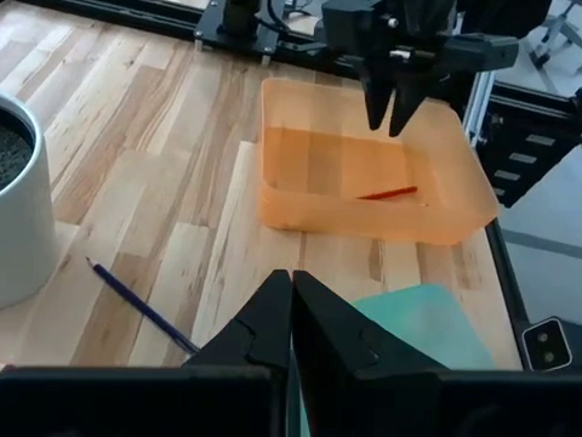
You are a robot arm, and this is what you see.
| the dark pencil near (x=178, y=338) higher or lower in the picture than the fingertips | lower |
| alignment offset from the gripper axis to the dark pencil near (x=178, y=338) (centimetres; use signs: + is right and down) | [-8, +15] |
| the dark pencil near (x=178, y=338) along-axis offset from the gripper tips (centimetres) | 18 |
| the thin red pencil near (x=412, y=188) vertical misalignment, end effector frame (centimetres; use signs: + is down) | +7 |
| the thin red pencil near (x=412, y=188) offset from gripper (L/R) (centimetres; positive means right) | +18 |
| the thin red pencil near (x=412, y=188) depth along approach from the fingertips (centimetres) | 39 |
